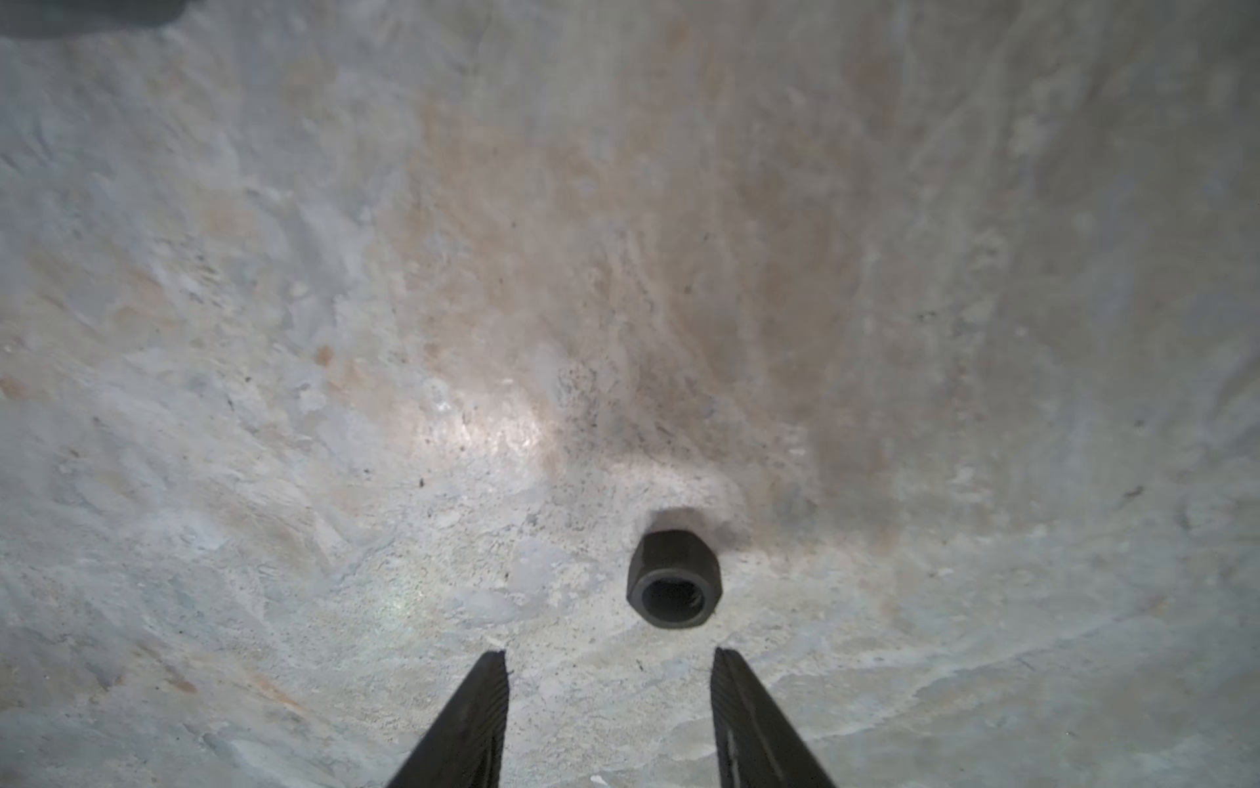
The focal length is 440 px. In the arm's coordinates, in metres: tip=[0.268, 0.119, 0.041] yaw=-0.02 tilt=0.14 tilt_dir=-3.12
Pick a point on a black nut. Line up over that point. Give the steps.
Black nut: at (676, 576)
Going straight down, the gripper lands at: (618, 571)
Gap right in the image ≈ 0.015 m
Gap up in the image ≈ 0.012 m
Image right, in the arm's axes = (cos(yaw), sin(yaw)) = (cos(-0.02), sin(-0.02)) = (1.000, -0.020)
Image up, in the arm's axes = (-sin(yaw), cos(yaw)) = (0.020, 1.000)
Move = gap right · image right + gap up · image up = 0.015 · (1.000, -0.020) + 0.012 · (0.020, 1.000) = (0.015, 0.012) m
Goal = tip + move = (0.268, 0.119) + (0.015, 0.012) = (0.283, 0.131) m
Length of the move = √(0.015² + 0.012²) = 0.019 m
Lined up to begin with (within 0.02 m)? 0.019 < 0.02, so yes
